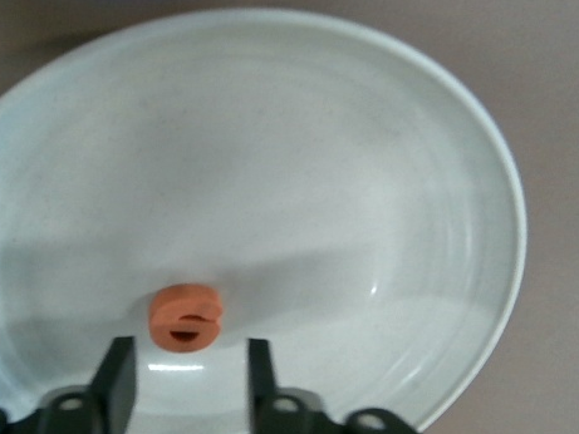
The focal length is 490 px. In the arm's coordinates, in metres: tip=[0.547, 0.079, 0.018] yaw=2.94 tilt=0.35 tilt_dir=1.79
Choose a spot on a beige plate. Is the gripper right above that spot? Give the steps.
Beige plate: at (323, 164)
Spot straight below the gripper: (190, 348)
Offset right in the image ≈ 0.046 m
Offset up in the image ≈ 0.063 m
Image right, in the arm's axes = (cos(yaw), sin(yaw)) = (cos(2.94), sin(2.94)) = (-0.980, 0.200)
Image up, in the arm's axes = (-sin(yaw), cos(yaw)) = (-0.200, -0.980)
Move = offset right × image right + offset up × image up = 0.046 × (-0.980, 0.200) + 0.063 × (-0.200, -0.980) = (-0.058, -0.053) m
Target = tip + move = (0.547, 0.079) + (-0.058, -0.053) = (0.489, 0.026) m
Distance to move = √((-0.058)² + (-0.053)²) = 0.079 m
Lined up (within 0.02 m)? 0.079 ≥ 0.02, so no
